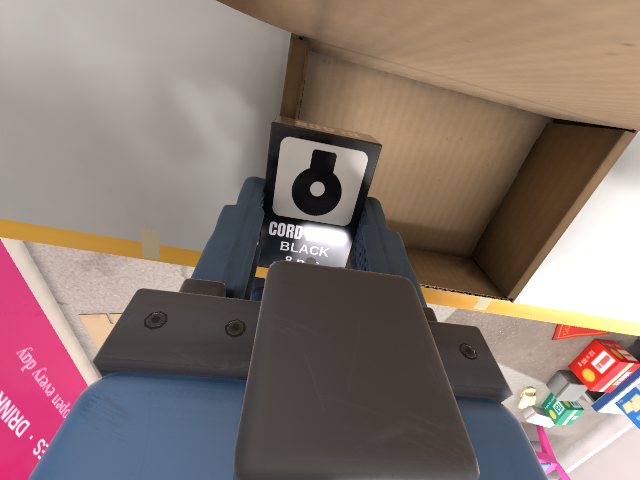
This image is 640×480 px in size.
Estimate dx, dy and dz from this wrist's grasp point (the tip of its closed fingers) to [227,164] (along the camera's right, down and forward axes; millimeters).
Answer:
(-74, -47, 82)

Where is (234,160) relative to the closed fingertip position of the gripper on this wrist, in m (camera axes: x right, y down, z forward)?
(-0.068, -0.050, 0.080)

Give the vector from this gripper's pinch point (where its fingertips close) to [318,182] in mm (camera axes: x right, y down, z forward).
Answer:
(4, -10, -22)

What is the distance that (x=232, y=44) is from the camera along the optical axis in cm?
19.8

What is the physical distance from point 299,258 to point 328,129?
69mm

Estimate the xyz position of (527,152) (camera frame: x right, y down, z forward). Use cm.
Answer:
(17.9, -7.6, 24.1)

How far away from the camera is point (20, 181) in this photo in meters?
0.239

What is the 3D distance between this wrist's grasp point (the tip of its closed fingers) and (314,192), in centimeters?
2.0

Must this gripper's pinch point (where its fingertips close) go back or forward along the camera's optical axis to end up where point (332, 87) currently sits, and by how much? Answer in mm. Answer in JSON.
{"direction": "forward", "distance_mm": 54}

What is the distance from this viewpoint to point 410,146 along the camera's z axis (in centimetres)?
23.5

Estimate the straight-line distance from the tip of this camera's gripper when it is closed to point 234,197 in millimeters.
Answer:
123

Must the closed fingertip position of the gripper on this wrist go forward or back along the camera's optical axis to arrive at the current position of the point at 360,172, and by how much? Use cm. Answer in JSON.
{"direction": "back", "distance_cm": 2.3}

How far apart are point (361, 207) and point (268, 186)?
48mm

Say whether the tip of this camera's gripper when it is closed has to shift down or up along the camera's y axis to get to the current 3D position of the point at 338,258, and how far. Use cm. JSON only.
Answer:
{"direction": "down", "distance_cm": 2.8}

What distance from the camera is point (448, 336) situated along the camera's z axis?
0.254 ft

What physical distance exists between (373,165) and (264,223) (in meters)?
0.062

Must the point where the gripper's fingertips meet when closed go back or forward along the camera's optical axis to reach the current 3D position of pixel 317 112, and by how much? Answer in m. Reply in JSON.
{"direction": "forward", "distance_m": 0.062}

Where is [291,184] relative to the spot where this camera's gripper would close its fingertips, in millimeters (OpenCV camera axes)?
(-9, -9, -22)

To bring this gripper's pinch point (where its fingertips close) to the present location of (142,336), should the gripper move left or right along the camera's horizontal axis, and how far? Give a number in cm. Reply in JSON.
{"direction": "left", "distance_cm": 3.3}

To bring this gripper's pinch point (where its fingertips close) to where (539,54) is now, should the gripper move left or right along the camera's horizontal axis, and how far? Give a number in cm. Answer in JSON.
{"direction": "right", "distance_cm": 6.2}
